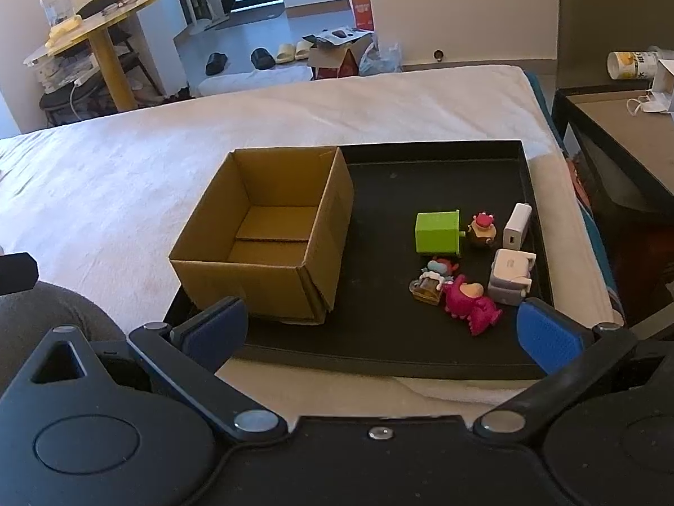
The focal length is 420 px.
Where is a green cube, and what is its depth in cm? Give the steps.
Position in the image: (437, 232)
Edges: (414, 233), (463, 233)
Size in pixels = 463 - 414 = 49 px
True size ≈ 5.2 cm
Depth = focal length × true size / size in pixels = 420 × 5.2 / 49 = 44.6 cm
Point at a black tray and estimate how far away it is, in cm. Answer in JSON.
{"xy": [426, 177], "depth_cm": 57.3}
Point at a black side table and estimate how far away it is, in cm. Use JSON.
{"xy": [634, 132], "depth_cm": 62.2}
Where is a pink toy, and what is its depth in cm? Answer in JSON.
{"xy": [468, 304], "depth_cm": 38.5}
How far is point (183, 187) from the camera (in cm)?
64.3
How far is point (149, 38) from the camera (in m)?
1.681
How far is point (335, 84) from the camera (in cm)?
84.3
